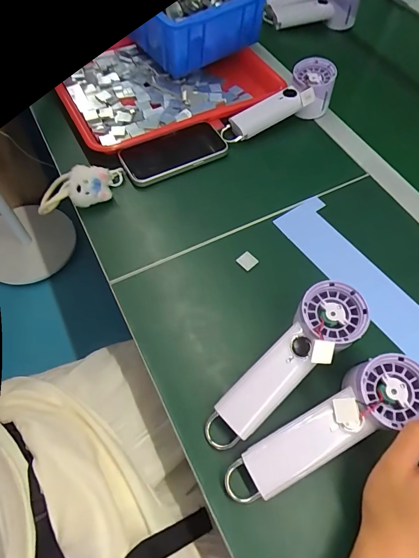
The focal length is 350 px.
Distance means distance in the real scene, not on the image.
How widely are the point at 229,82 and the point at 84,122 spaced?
22.7cm

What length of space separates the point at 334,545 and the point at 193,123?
51.4 centimetres

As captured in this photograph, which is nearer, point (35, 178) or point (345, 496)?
point (345, 496)

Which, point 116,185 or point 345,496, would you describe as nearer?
point 345,496

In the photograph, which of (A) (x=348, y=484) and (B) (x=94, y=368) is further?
(B) (x=94, y=368)

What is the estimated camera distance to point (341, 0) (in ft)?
2.167

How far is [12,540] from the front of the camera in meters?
0.293

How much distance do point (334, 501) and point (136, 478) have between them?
220 millimetres

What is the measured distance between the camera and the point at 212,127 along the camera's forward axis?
0.517m

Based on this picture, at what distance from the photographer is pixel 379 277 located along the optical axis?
0.428m

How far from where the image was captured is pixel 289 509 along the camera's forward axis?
312mm

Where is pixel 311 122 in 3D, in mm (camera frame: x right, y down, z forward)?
(162, -248, 552)

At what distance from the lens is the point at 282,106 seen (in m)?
0.513

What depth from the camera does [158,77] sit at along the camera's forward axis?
544mm

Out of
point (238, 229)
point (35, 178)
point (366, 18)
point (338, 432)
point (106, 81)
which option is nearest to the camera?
point (338, 432)

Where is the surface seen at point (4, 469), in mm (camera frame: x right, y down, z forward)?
(-193, 179, 327)

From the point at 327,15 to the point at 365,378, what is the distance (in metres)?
0.698

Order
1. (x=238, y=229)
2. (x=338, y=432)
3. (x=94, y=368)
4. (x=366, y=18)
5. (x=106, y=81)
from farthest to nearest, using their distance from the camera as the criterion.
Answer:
(x=366, y=18), (x=106, y=81), (x=94, y=368), (x=238, y=229), (x=338, y=432)

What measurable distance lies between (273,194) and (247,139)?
0.110 meters

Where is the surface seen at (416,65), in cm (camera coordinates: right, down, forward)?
(59.7, -61.7, 100.6)

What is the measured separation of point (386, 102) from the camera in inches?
43.38

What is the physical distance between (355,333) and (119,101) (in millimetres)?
464

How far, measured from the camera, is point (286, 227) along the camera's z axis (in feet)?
1.507
